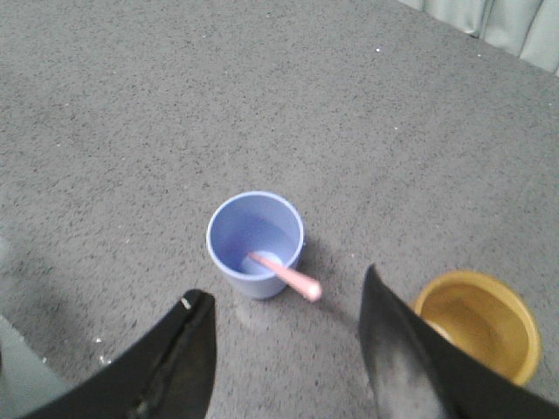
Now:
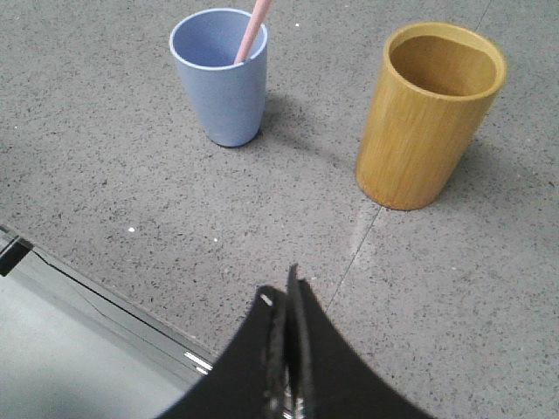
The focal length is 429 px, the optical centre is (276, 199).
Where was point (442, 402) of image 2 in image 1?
out of view
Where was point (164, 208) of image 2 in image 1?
hidden
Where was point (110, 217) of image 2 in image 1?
hidden
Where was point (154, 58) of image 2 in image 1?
[196, 169]
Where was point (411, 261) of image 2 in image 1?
out of view
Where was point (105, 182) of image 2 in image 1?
[134, 321]
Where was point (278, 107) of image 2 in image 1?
[310, 252]
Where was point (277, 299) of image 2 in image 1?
on the gripper
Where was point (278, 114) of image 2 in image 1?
[309, 261]
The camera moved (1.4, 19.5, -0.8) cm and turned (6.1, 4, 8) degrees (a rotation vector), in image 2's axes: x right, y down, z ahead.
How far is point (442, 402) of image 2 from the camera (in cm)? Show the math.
Same point in image 1: out of view, so can't triangulate
Depth ≈ 29.3 cm
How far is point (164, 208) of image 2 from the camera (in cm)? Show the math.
Same point in image 1: hidden, so can't triangulate
Depth ≈ 38.3 cm
